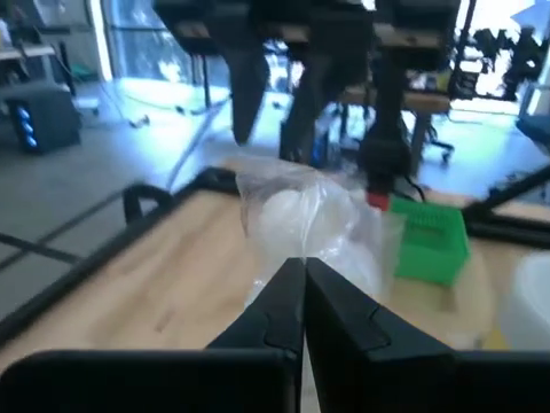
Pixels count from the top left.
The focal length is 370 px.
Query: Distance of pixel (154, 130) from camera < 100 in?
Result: no
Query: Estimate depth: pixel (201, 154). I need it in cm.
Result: That's 351.2 cm.
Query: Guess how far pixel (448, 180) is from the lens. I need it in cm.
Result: The depth is 291.9 cm.
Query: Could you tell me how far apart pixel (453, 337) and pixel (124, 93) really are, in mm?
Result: Approximately 5357 mm.
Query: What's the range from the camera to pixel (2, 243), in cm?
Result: Close to 215.8 cm.
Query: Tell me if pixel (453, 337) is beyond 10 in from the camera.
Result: yes
